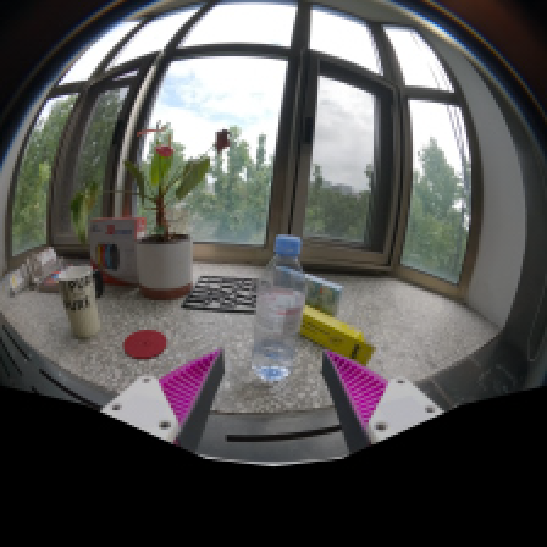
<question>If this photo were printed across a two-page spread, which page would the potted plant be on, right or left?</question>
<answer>left</answer>
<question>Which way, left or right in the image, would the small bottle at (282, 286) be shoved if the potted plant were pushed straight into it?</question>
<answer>right</answer>
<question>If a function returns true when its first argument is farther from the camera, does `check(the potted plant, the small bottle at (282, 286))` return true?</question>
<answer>yes</answer>
